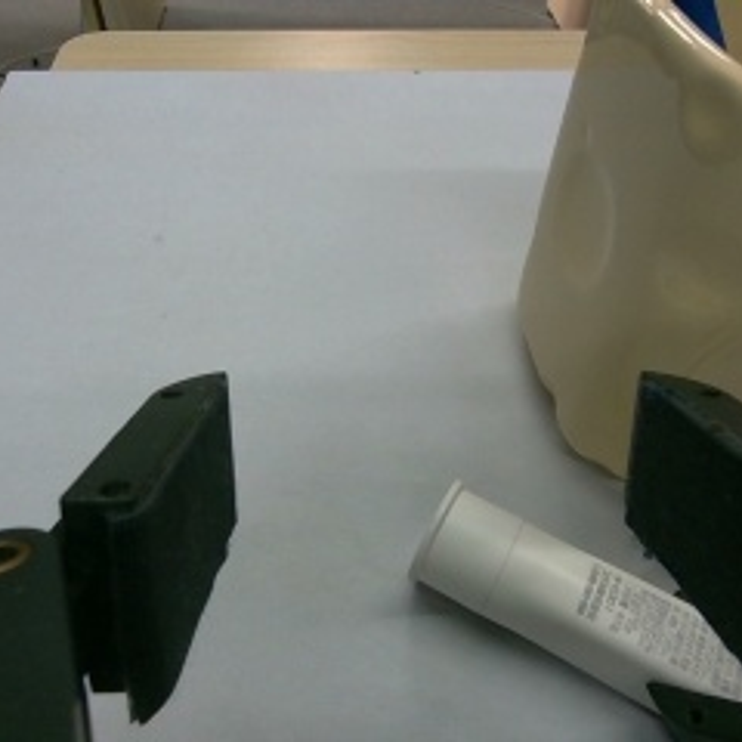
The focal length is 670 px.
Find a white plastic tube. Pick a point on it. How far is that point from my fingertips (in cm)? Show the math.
Where the fingertips would meet: pixel (433, 416), depth ≈ 11.4 cm
White plastic tube: pixel (635, 638), depth ≈ 14.2 cm
Ahead = object depth - fingertip depth = 14.2 - 11.4 = 2.8 cm
Right of the fingertips ≈ 4.5 cm
Down from the fingertips ≈ 4.9 cm
Straight-line distance = sqrt(ahead^2 + right^2 + down^2) = sqrt(2.8^2 + 4.5^2 + 4.9^2) = 7.2 cm
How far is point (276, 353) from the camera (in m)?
0.215
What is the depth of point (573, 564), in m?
0.149
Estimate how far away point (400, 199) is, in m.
0.272
